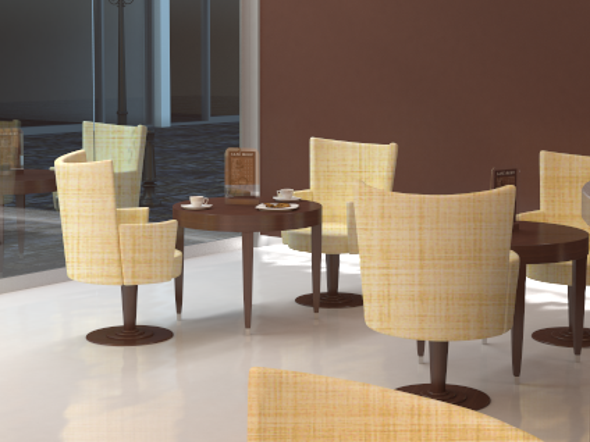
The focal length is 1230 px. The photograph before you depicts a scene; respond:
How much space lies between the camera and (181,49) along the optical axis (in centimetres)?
922

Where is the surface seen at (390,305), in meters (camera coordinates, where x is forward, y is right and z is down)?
(5.35, 0.41, 0.36)

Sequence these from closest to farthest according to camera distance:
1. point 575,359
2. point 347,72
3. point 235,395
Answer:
point 235,395
point 575,359
point 347,72

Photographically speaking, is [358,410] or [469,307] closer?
[358,410]

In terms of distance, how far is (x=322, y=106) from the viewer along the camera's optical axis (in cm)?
946

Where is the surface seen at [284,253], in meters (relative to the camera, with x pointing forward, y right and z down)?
(9.69, -0.08, 0.25)

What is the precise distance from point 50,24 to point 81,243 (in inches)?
88.4

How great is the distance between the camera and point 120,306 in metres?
7.72

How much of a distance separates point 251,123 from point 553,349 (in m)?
4.01

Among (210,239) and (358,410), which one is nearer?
(358,410)

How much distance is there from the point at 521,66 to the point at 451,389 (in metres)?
3.23

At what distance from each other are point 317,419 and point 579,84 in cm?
615

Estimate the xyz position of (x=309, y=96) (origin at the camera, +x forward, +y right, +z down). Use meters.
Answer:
(9.52, 0.11, -0.96)

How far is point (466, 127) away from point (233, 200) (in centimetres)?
213

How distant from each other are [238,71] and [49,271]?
2346 mm

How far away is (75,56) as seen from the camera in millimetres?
8421

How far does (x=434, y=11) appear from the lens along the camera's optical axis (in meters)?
8.71

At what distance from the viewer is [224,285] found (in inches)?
330

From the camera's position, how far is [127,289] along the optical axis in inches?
270

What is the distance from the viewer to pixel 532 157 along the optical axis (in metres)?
8.28

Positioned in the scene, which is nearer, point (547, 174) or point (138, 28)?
point (547, 174)

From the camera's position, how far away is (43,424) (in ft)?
17.5

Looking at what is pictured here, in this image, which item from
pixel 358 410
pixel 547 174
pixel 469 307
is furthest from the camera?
pixel 547 174
